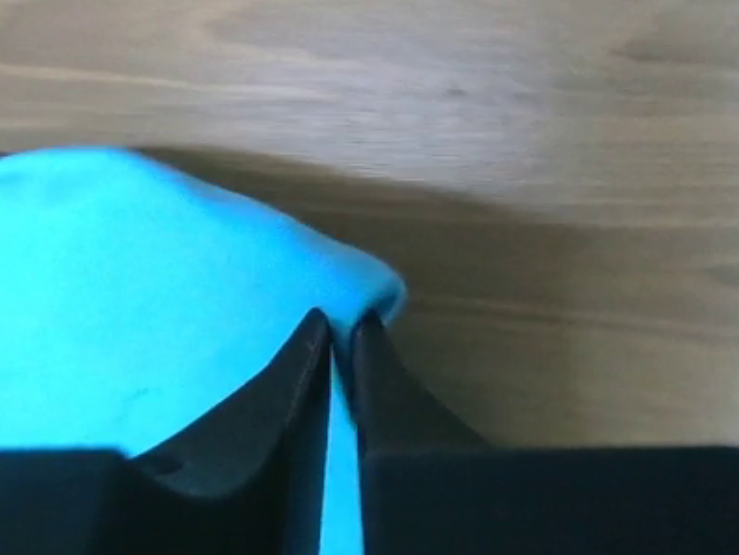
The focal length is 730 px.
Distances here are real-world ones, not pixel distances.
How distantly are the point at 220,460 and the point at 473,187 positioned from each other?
0.153m

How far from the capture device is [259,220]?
0.781ft

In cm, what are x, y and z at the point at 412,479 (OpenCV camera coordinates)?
(0.2, 0.9, 3.4)

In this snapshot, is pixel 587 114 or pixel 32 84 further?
pixel 32 84

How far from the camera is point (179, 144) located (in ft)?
0.837

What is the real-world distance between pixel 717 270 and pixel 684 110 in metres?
0.043

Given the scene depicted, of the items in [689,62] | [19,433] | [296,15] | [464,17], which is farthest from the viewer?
[19,433]

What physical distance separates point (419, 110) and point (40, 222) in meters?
0.159

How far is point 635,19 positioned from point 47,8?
21.0 cm

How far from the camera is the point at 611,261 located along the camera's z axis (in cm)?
20.4

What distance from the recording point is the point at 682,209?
0.637 ft

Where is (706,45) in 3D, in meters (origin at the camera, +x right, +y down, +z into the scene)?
(0.087, -0.060, 0.184)

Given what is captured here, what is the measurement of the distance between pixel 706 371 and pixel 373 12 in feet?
0.462

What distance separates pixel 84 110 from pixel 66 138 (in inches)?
0.58

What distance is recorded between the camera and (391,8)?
8.46 inches

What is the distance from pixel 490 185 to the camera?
21.4 centimetres

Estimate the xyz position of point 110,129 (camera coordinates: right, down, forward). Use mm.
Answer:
(-96, -55, 266)

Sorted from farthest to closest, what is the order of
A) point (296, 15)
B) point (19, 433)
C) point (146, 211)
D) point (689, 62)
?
point (19, 433) > point (146, 211) > point (296, 15) > point (689, 62)

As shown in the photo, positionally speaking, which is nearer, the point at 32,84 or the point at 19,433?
the point at 32,84

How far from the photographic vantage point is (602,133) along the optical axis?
198 mm

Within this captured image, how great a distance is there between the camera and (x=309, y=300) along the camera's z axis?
0.231m

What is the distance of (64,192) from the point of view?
272 millimetres

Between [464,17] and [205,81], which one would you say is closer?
[464,17]
